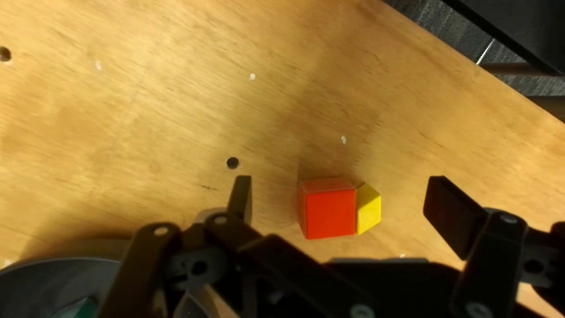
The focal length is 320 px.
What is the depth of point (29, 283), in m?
0.219
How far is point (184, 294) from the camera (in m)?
0.112
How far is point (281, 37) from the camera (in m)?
0.224
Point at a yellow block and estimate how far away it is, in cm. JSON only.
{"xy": [367, 197], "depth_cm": 24.0}
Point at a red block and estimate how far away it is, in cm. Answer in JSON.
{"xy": [326, 194], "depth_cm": 22.6}
